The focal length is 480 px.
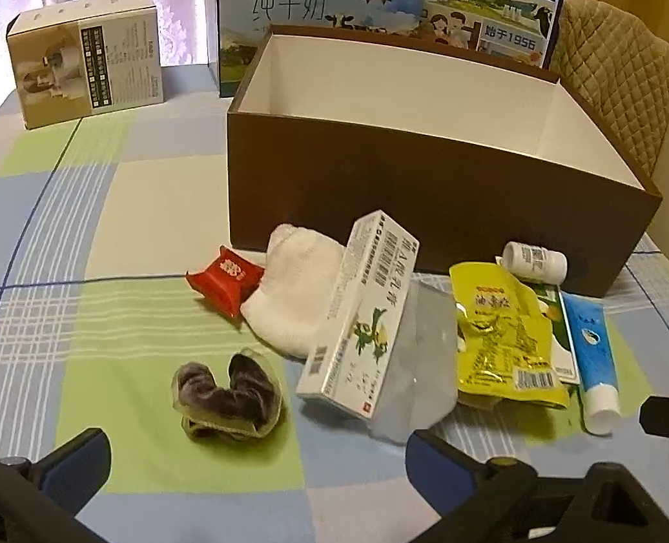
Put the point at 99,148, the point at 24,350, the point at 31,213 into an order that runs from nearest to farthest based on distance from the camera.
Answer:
the point at 24,350 → the point at 31,213 → the point at 99,148

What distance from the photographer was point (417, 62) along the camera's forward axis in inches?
19.46

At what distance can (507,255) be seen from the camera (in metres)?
0.343

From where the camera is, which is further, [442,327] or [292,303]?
[292,303]

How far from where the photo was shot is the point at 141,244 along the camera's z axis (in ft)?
1.208

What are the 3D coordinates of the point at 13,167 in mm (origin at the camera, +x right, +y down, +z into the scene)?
(-341, -123, 432)

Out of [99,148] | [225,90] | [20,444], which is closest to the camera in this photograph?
[20,444]

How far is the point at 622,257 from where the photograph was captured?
1.183 ft

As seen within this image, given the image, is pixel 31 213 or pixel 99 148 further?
pixel 99 148

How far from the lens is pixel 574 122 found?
0.460 m

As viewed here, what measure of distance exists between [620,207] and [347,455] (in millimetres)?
273

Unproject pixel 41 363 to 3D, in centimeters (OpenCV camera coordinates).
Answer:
(-19.4, 5.9, 27.4)

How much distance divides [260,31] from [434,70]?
0.210 m

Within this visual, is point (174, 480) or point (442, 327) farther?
point (442, 327)

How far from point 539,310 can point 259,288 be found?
0.201 meters

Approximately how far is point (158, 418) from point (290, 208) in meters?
0.173

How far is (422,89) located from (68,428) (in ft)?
1.576

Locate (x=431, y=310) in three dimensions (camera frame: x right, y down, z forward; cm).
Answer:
(5.9, 2.2, 28.6)

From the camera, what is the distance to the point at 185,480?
0.237 m

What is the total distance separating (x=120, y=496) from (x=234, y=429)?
76 millimetres

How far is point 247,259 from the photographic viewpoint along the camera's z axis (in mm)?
369

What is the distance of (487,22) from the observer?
0.601 m

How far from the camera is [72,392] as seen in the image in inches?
10.39
